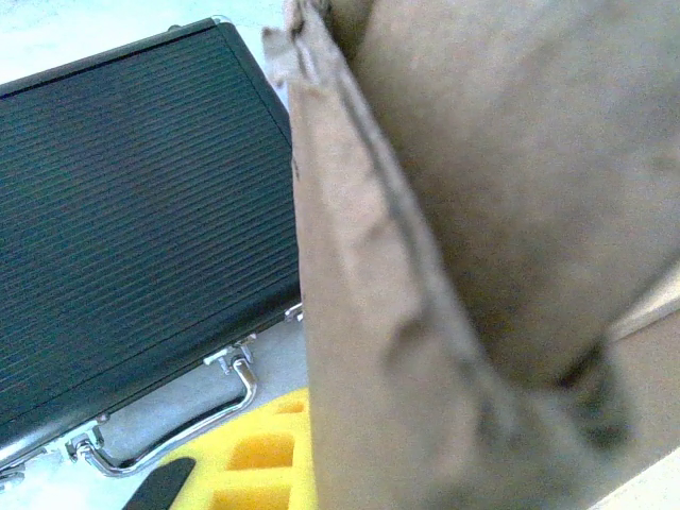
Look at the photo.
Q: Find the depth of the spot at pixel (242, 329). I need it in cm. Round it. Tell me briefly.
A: Relative to the camera, the spot at pixel (242, 329) sits at a depth of 23 cm.
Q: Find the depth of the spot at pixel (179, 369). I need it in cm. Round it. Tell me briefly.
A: Relative to the camera, the spot at pixel (179, 369) sits at a depth of 23 cm.
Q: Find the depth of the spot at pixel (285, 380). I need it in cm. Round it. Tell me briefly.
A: Relative to the camera, the spot at pixel (285, 380) sits at a depth of 28 cm.
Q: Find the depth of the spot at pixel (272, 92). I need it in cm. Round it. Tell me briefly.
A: Relative to the camera, the spot at pixel (272, 92) sits at a depth of 27 cm.
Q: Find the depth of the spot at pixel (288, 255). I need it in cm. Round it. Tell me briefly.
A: Relative to the camera, the spot at pixel (288, 255) sits at a depth of 24 cm.
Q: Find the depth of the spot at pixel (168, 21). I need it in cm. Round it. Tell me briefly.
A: Relative to the camera, the spot at pixel (168, 21) sits at a depth of 36 cm.
